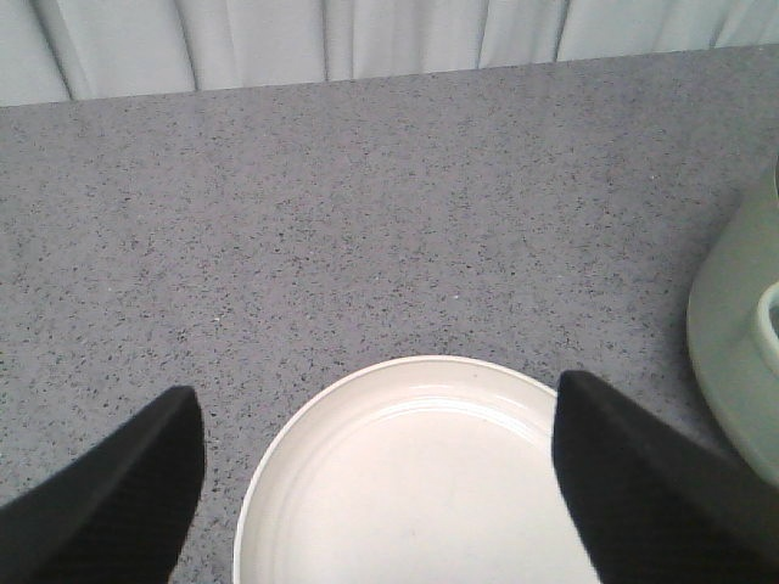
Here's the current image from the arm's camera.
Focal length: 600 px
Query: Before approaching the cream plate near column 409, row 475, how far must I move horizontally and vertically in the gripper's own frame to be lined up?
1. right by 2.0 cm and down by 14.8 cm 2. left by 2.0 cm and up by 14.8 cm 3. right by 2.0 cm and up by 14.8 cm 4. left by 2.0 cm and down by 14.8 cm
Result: 1
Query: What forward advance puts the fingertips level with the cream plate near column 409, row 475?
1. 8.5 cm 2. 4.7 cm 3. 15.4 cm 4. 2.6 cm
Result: 3
